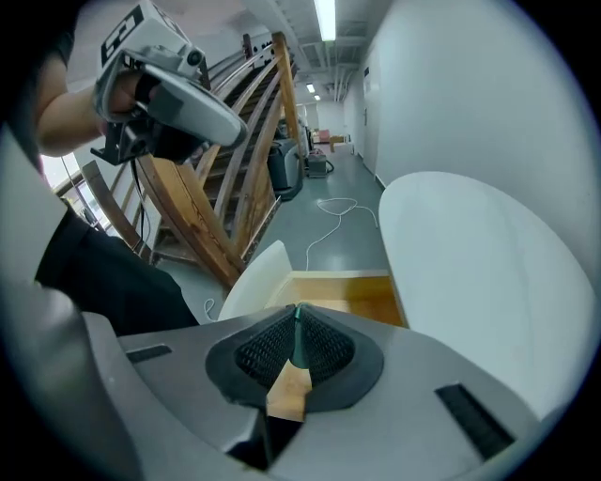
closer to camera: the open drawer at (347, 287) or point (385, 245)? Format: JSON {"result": "point (385, 245)"}
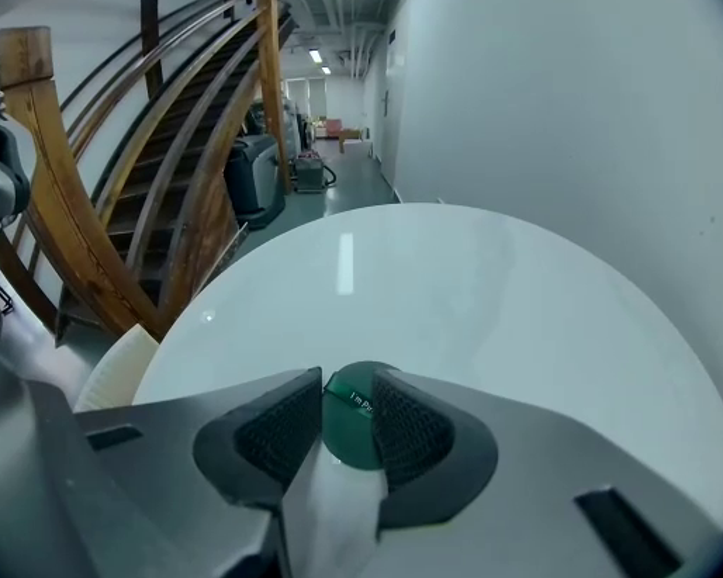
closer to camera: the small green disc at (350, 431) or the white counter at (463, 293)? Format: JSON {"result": "small green disc"}
